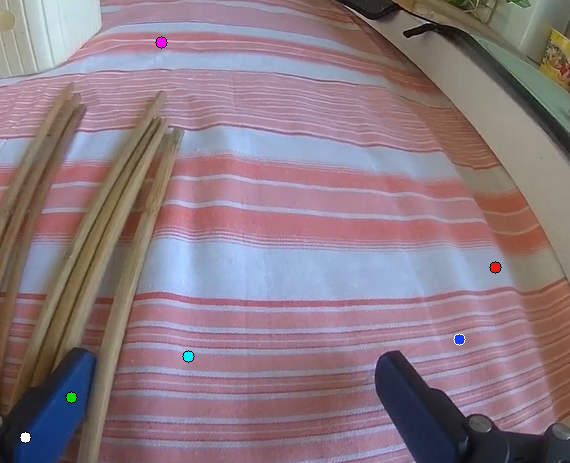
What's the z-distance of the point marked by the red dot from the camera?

Approximately 16.3 centimeters

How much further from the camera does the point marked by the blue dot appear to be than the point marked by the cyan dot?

Approximately 2.6 centimeters

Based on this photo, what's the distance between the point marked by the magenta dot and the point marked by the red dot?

Approximately 30.6 centimeters

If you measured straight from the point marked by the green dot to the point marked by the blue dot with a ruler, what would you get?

Approximately 15.2 centimeters

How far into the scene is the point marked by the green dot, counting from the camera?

Approximately 7.5 centimeters

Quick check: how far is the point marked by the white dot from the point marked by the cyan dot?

Approximately 6.3 centimeters

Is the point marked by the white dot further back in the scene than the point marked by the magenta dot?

No

